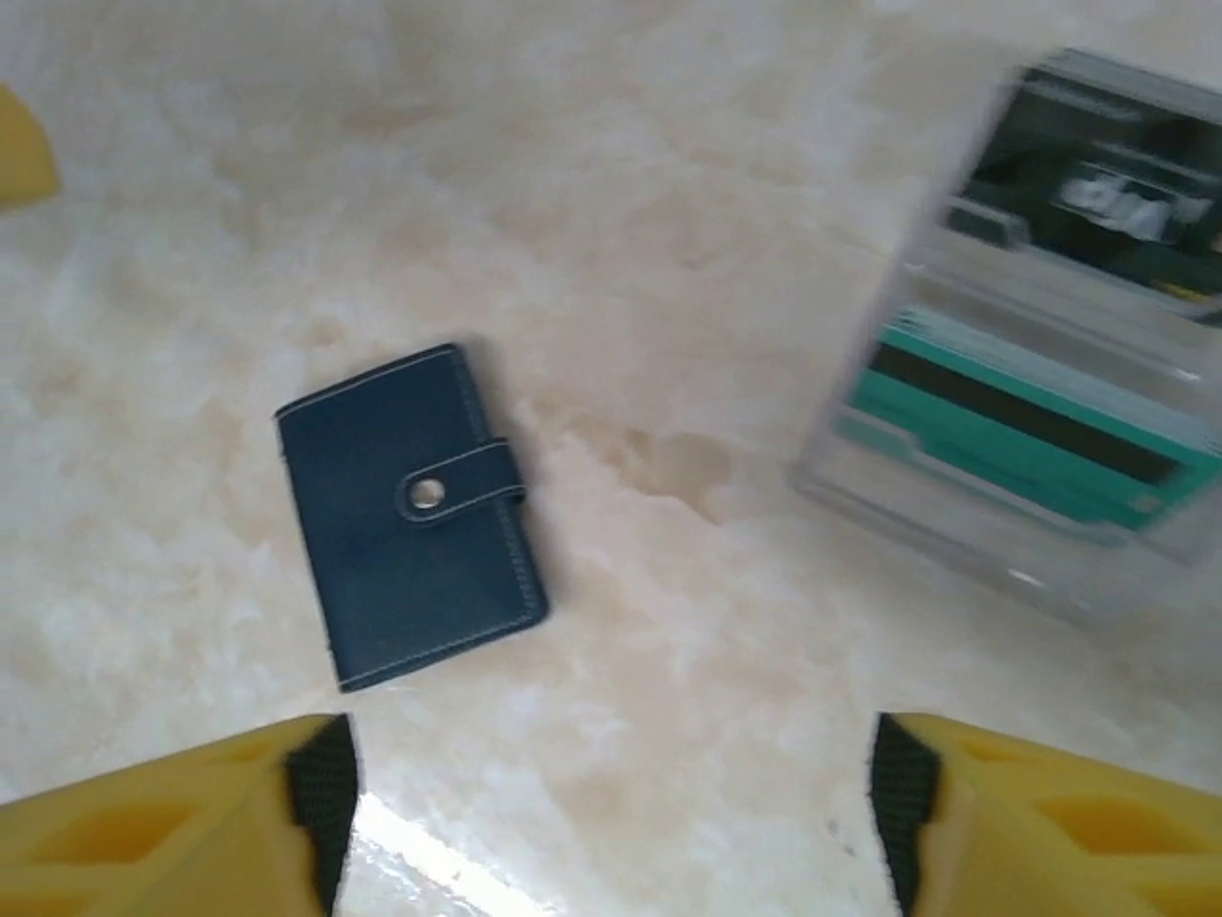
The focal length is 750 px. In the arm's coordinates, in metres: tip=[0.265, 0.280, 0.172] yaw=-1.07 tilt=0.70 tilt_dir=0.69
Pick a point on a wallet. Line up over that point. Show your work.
Wallet: pixel (411, 512)
Spot straight below the gripper: (692, 684)
Error right in the image ≈ -0.090 m
Error up in the image ≈ 0.056 m
Image right, in the arm's axes = (cos(yaw), sin(yaw)) = (cos(-1.07), sin(-1.07)) = (0.480, -0.877)
Image up, in the arm's axes = (-sin(yaw), cos(yaw)) = (0.877, 0.480)
Move = error right × image right + error up × image up = -0.090 × (0.480, -0.877) + 0.056 × (0.877, 0.480) = (0.006, 0.106) m
Target = tip + move = (0.265, 0.280) + (0.006, 0.106) = (0.271, 0.386) m
Length of the move = √(0.006² + 0.106²) = 0.106 m
Lined up before the move (within 0.02 m)? 0.106 ≥ 0.02, so no
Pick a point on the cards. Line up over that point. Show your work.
Cards: pixel (1032, 411)
Spot straight below the gripper: (692, 684)
Error right in the image ≈ 0.098 m
Error up in the image ≈ 0.073 m
Image right, in the arm's axes = (cos(yaw), sin(yaw)) = (cos(-1.07), sin(-1.07)) = (0.480, -0.877)
Image up, in the arm's axes = (-sin(yaw), cos(yaw)) = (0.877, 0.480)
Move = error right × image right + error up × image up = 0.098 × (0.480, -0.877) + 0.073 × (0.877, 0.480) = (0.111, -0.051) m
Target = tip + move = (0.265, 0.280) + (0.111, -0.051) = (0.376, 0.229) m
Length of the move = √(0.111² + (-0.051)²) = 0.122 m
Lined up before the move (within 0.02 m)? 0.122 ≥ 0.02, so no
